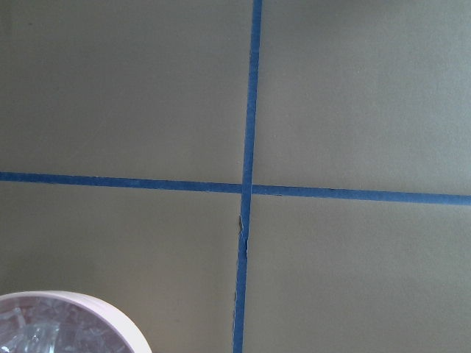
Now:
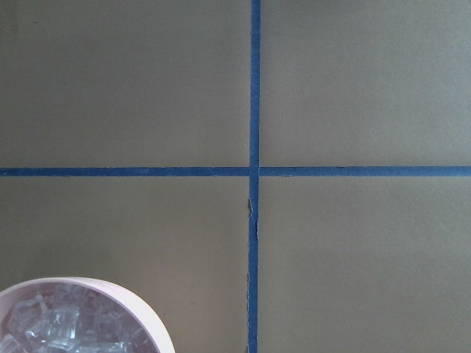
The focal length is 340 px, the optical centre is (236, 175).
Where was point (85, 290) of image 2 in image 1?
[67, 304]
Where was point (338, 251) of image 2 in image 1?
[326, 273]
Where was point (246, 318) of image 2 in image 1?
[231, 338]
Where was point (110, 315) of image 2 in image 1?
[91, 331]
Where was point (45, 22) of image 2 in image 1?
[40, 25]
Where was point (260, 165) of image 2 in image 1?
[253, 182]
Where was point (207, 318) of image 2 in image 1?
[192, 336]
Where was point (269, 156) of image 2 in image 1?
[262, 174]
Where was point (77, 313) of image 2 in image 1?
[57, 328]
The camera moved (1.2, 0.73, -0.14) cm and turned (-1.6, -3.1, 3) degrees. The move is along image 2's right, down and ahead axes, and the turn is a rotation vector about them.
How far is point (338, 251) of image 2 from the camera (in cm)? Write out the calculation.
Match in image 1: (326, 273)
Lens distortion: small
With the camera's turn undone = (326, 273) rotated by (1.6, 3.1, -3) degrees = (350, 259)
Parallax in x = 350 - 338 = 12 px
Pixels from centre = 350 - 236 = 114 px
Depth = (focal length · move right - pixels from centre · move ahead) / parallax = (340 · 1.2 - 114 · (-0.14)) / 12 = (408 - (-15.96)) / 12 = 423.96 / 12 = 35.3 cm
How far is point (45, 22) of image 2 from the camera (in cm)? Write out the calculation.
Match in image 1: (40, 25)
Lens distortion: small
With the camera's turn undone = (40, 25) rotated by (1.6, 3.1, -3) degrees = (54, 28)
Parallax in x = 54 - 45 = 9 px, too small to triangulate
Depth ≈ 40.3 cm
